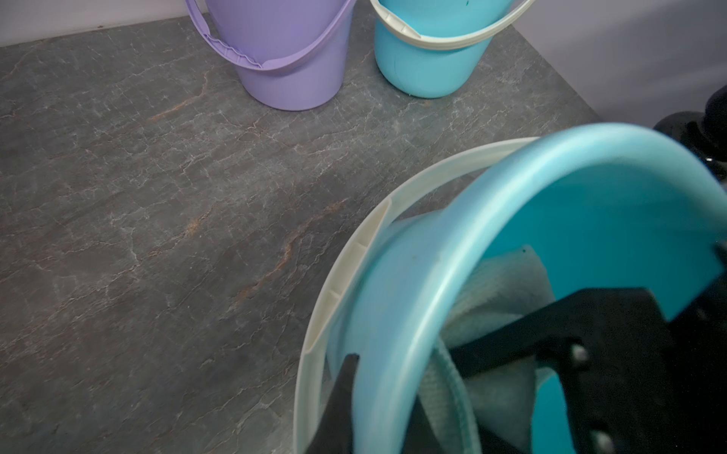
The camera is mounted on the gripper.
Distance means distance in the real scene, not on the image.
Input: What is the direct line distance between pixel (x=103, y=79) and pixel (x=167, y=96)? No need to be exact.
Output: 9 cm
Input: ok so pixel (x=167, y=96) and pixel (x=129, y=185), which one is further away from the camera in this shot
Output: pixel (x=167, y=96)
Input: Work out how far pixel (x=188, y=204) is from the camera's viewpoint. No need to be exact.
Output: 31 cm
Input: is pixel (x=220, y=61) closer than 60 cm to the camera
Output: yes
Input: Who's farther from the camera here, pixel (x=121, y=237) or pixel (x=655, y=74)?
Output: pixel (x=655, y=74)
